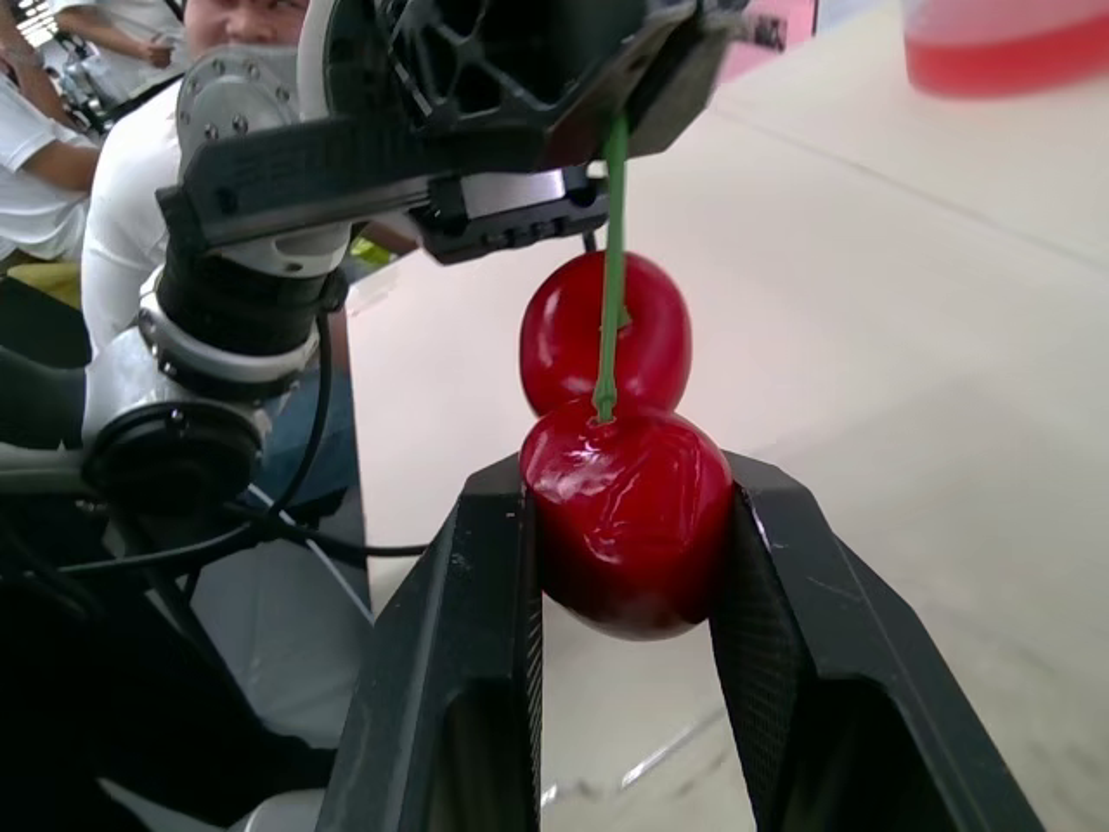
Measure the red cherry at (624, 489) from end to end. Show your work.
Real size ~ 2.7 cm
Edge pixels: (608, 634), (634, 406)
Apparent size = sqrt((634 - 608)**2 + (634 - 406)**2) = 229 px
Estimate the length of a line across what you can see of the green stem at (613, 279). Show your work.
Real size ~ 3.6 cm
Edge pixels: (606, 422), (623, 116)
Apparent size = sqrt((623 - 606)**2 + (422 - 116)**2) = 306 px
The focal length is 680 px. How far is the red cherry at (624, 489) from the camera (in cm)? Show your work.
Depth = focal length * real size / apparent size = 680 * 2.7 / 229 = 8.0 cm
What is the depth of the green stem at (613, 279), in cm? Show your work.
Depth = focal length * real size / apparent size = 680 * 3.6 / 306 = 8.0 cm
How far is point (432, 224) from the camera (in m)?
0.13
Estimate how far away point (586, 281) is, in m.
0.10
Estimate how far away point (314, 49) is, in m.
0.11
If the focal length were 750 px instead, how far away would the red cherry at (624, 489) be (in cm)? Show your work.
Depth = focal length * real size / apparent size = 750 * 2.7 / 229 = 8.8 cm
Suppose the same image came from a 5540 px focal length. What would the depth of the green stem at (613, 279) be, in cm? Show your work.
Depth = focal length * real size / apparent size = 5540 * 3.6 / 306 = 65.2 cm
